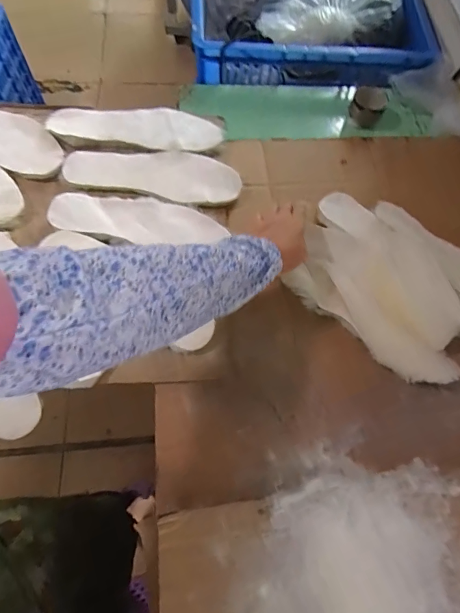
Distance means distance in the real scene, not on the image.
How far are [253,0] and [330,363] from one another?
0.940 meters

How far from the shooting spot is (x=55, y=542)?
49.1 cm

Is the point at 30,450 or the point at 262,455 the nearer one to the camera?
the point at 262,455

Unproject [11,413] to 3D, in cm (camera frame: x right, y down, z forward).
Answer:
(-25.6, 12.4, 49.5)

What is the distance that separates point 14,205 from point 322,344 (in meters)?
0.488

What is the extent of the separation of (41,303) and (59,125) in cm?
50.0

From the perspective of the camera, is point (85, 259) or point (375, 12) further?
point (375, 12)

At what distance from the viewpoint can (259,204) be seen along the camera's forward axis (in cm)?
64.7

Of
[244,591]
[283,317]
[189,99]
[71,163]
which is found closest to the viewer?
[244,591]

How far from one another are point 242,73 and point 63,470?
1112 mm

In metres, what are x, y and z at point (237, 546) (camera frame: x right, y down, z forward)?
(0.008, 0.241, 0.426)

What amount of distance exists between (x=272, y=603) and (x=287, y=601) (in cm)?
1.5

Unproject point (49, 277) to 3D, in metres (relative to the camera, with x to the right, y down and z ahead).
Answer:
(-0.123, -0.021, 0.277)

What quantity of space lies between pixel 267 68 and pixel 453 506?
0.757 metres

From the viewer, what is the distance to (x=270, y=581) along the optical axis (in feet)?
1.343

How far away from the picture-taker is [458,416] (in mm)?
516

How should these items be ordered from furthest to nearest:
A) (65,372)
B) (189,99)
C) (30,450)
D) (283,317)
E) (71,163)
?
(30,450)
(189,99)
(71,163)
(283,317)
(65,372)

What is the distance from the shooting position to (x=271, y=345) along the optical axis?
534mm

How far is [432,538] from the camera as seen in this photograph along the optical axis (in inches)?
16.50

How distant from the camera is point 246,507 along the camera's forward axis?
0.439 metres

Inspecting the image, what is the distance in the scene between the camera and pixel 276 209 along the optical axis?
1.757 feet

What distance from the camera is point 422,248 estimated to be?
0.558 m

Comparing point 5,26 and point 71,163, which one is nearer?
point 71,163
